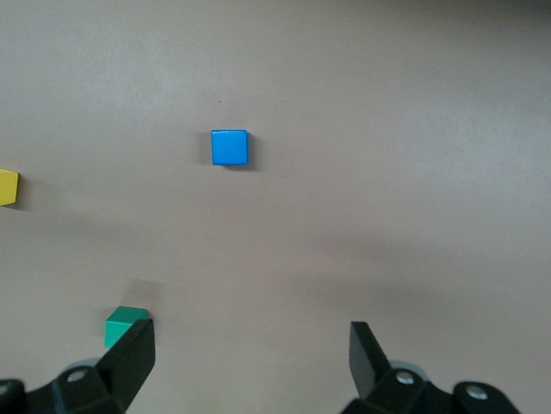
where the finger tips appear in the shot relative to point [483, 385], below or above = above
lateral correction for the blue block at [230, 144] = left
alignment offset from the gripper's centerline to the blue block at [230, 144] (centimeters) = 5 to the left, then 11 up
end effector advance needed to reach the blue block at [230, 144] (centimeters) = 33
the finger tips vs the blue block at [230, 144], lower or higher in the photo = lower
